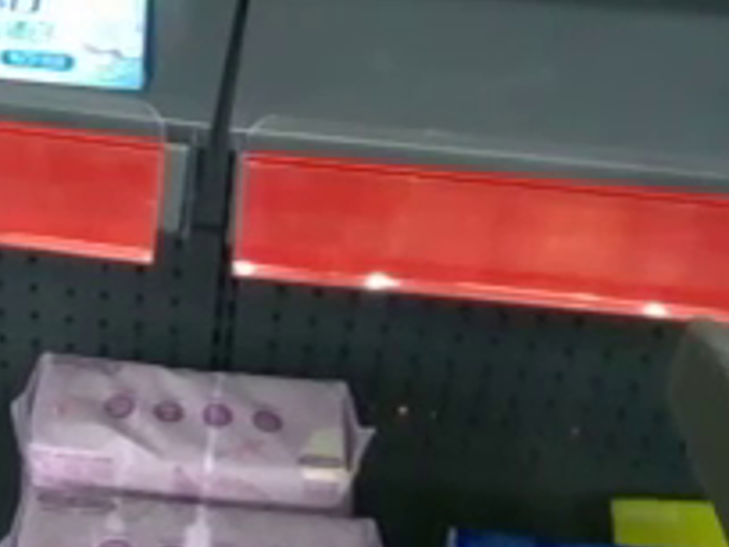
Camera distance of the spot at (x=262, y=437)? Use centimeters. The spot at (x=262, y=437) sits 70.9 centimeters from the camera.
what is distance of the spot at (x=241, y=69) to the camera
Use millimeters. In this image, the depth of the spot at (x=241, y=69) is roughly 419 millimeters.
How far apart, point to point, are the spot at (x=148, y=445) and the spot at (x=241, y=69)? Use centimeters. Measured in 3D, the distance from the spot at (x=148, y=445) to the spot at (x=241, y=69) is 32.7 centimeters.
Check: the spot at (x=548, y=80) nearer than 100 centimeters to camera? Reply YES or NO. YES
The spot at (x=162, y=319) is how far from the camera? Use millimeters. The spot at (x=162, y=319) lies at roughly 775 millimeters from the camera.
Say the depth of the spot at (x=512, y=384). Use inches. Relative to the camera, the spot at (x=512, y=384) sits at a depth of 31.6 inches.
